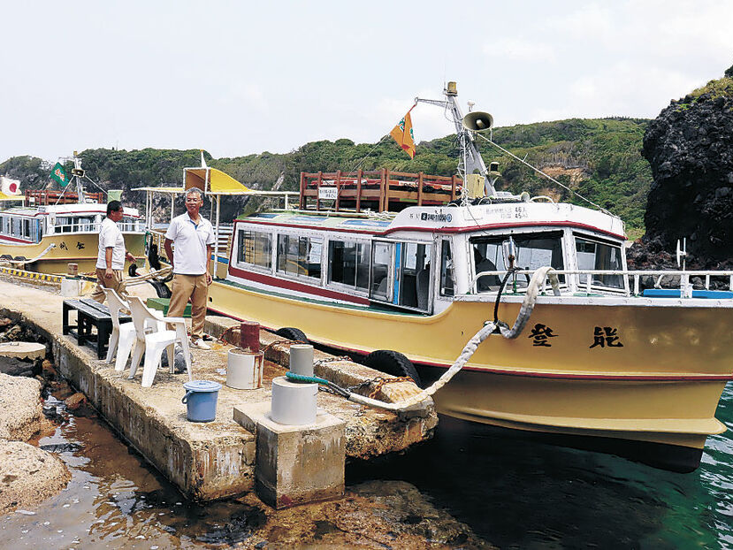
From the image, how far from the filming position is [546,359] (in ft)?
23.2

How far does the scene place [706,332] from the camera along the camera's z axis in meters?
6.51

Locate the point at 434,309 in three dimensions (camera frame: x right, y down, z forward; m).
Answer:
(0.90, 0.46, 8.13)

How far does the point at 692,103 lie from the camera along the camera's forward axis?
88.3 ft

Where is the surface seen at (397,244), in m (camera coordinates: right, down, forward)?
(0.44, -0.43, 8.74)

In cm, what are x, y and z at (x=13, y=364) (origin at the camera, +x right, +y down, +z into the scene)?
(-477, 121, 832)

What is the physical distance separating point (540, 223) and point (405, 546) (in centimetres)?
452

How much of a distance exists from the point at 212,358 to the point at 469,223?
3830 mm

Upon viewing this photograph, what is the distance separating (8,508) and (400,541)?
3.08 meters

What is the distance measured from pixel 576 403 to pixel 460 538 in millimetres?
2664

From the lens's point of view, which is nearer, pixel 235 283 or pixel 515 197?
pixel 515 197

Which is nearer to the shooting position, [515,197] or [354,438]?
[354,438]

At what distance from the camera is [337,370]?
7303 mm

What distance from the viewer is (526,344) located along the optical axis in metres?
7.11

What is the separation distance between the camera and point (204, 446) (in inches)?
196

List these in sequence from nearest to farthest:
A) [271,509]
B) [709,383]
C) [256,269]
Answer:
[271,509], [709,383], [256,269]

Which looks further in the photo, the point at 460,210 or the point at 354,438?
the point at 460,210

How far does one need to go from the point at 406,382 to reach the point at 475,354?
3.78 feet

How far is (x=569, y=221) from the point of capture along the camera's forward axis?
785 centimetres

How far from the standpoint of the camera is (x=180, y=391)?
21.1 ft

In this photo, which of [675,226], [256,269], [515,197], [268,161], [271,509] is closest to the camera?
[271,509]

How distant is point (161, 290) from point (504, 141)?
5820 cm

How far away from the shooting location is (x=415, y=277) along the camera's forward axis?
8535mm
